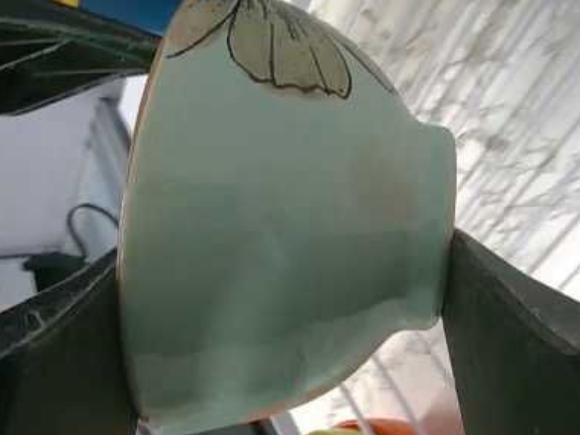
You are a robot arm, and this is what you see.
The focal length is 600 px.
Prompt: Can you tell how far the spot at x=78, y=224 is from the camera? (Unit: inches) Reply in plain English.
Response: Somewhere near 35.8 inches.

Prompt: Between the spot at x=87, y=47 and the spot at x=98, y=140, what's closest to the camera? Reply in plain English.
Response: That's the spot at x=87, y=47.

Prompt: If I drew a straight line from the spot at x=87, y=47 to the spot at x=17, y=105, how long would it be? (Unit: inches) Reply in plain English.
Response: approx 1.6 inches

